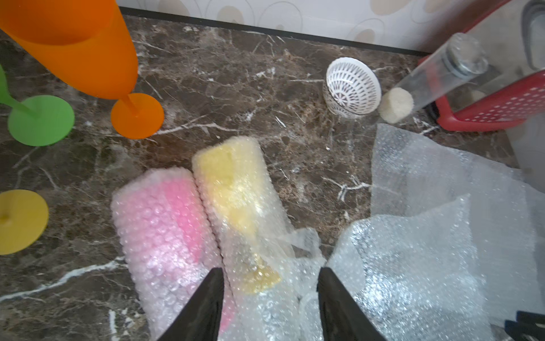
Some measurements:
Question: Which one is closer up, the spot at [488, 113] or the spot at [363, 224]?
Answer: The spot at [363, 224]

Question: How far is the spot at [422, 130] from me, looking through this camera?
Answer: 17.2 in

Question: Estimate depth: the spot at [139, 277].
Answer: 7.4 in

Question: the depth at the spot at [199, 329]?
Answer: 2.6 in

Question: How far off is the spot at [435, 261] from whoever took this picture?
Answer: 13.8 in

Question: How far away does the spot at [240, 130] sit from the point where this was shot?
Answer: 13.4 in

